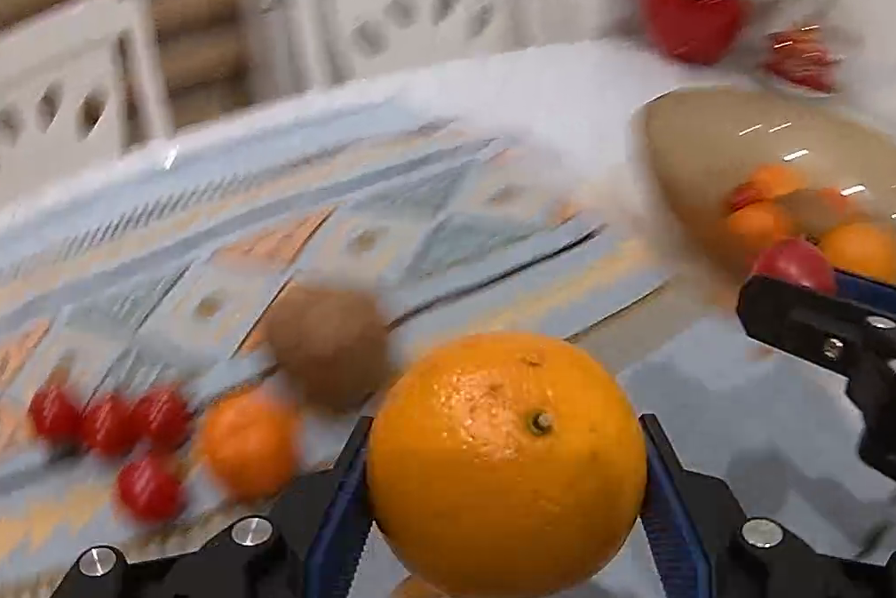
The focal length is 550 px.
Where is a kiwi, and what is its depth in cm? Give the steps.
Location: (329, 346)
Endpoints: (286, 380), (377, 301)
Apparent span = √((377 − 286)² + (380 − 301)²) = 121 px
True span ≈ 5.0 cm
Depth = focal length × true span ÷ apparent span = 550 × 5.0 ÷ 121 = 22.7 cm
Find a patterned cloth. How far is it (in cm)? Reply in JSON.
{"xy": [60, 345], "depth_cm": 24.3}
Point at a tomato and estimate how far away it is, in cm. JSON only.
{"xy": [795, 265], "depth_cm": 14.5}
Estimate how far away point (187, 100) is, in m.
1.466
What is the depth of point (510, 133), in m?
0.436
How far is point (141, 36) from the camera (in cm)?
51.3
